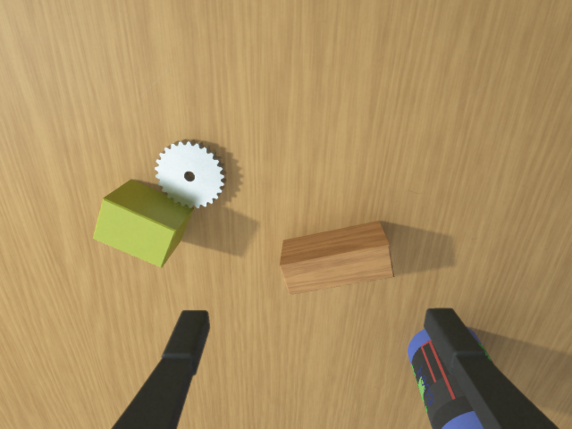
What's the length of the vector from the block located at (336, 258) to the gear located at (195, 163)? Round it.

13 cm

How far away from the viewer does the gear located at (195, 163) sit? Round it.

26 cm

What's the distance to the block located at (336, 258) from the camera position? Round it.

25 cm

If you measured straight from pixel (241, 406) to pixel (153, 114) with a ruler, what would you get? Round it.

34 cm

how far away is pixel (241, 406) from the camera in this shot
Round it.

39 cm

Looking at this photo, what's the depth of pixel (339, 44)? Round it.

22 cm

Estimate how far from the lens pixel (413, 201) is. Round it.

27 cm

